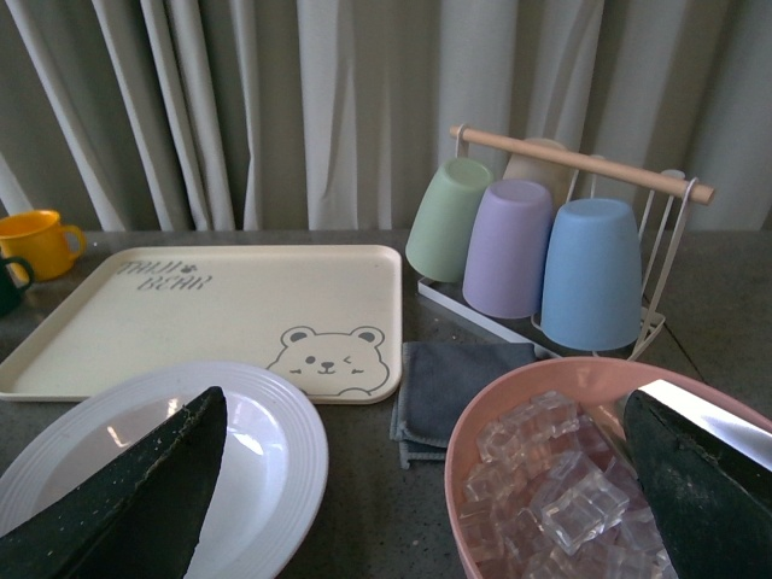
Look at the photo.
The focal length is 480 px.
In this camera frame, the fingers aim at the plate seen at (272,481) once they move down.
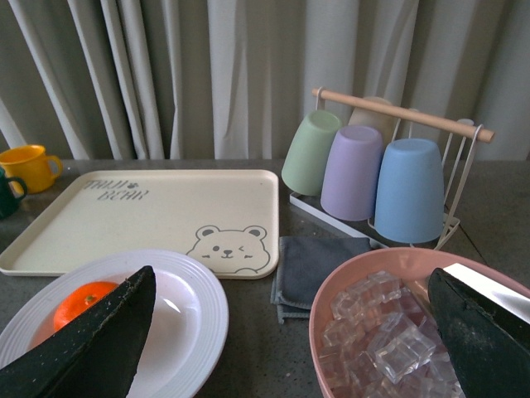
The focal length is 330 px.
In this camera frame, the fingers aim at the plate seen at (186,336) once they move down.
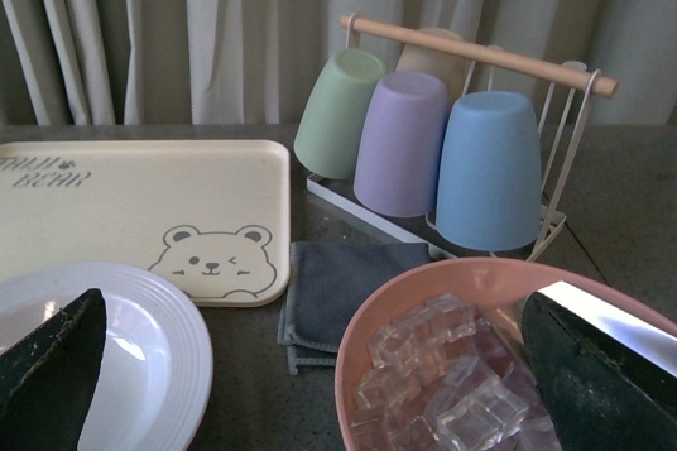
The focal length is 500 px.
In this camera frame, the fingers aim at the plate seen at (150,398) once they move down.
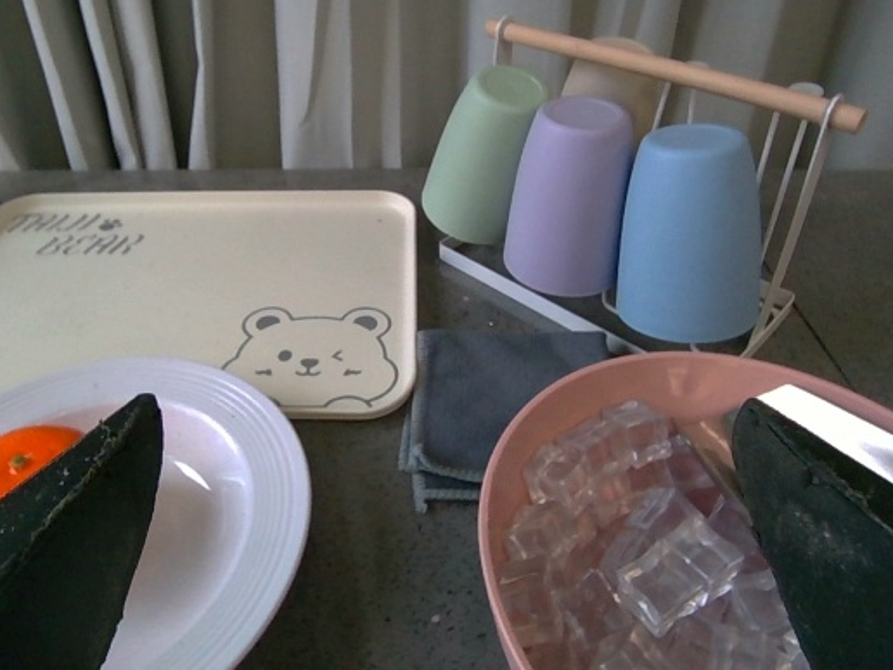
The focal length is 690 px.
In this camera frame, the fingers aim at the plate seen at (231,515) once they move down.
